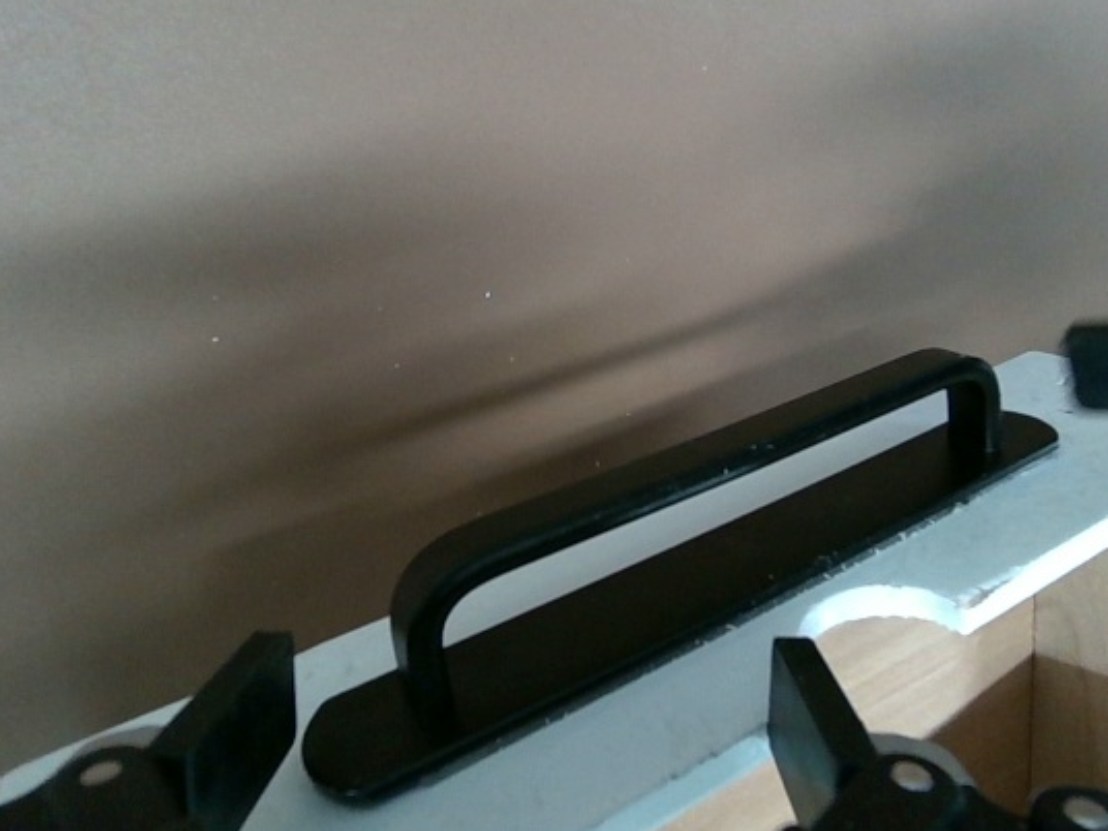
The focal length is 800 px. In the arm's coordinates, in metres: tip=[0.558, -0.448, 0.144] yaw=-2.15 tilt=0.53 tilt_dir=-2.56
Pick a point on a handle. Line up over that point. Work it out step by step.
Handle: pixel (519, 536)
Spot straight below the gripper: (356, 420)
Gap right in the picture ≈ 0.002 m
Gap up in the picture ≈ 0.021 m (as if seen from straight overhead; perspective puts the point's pixel below the landing spot)
Picture right, in the arm's axes = (cos(yaw), sin(yaw)) = (cos(-2.15), sin(-2.15)) = (-0.547, -0.837)
Picture up, in the arm's axes = (-sin(yaw), cos(yaw)) = (0.837, -0.547)
Move = gap right * picture right + gap up * picture up = 0.002 * (-0.547, -0.837) + 0.021 * (0.837, -0.547) = (0.016, -0.013) m
Goal = tip + move = (0.558, -0.448) + (0.016, -0.013) = (0.574, -0.461) m
Distance to move = sqrt(0.016^2 + (-0.013)^2) = 0.021 m
Lined up before moving (within 0.02 m)? 0.021 >= 0.02, so no
